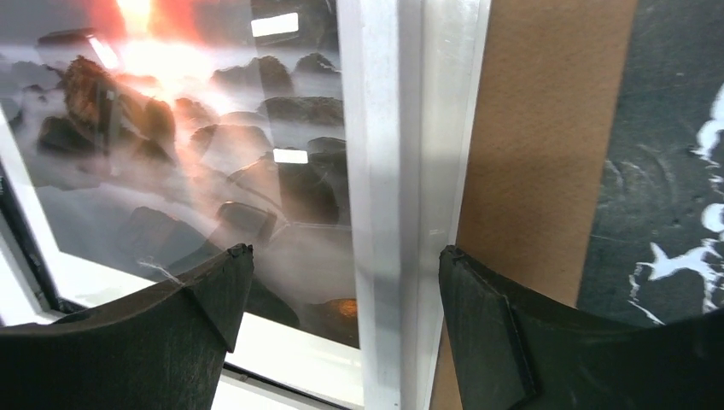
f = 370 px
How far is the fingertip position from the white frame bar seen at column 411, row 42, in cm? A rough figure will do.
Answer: 8 cm
